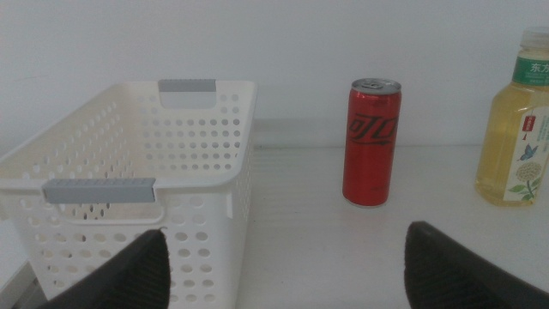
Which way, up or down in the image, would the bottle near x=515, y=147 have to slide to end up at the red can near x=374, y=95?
up
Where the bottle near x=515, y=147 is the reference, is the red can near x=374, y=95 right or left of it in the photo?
left
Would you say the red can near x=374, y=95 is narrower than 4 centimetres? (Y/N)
N
